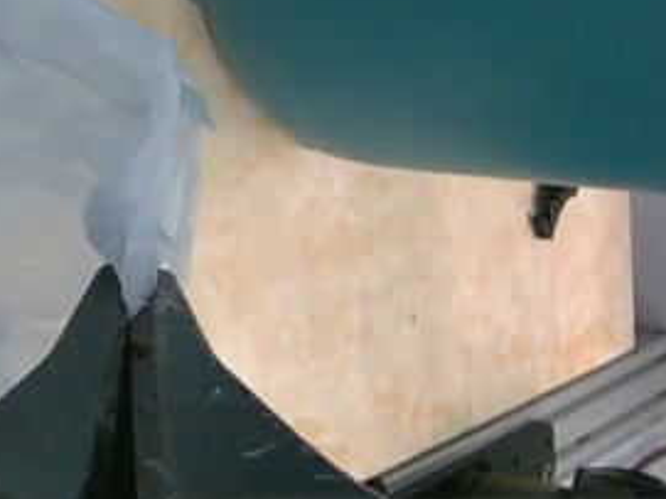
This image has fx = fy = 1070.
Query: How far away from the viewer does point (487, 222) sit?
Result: 73 centimeters
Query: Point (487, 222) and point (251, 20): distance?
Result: 29 centimeters
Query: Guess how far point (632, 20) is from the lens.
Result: 35 centimeters
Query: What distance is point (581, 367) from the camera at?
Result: 84 centimeters
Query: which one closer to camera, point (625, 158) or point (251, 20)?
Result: Point (625, 158)
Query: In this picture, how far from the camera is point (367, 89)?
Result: 46 centimeters
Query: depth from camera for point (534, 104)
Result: 41 centimeters
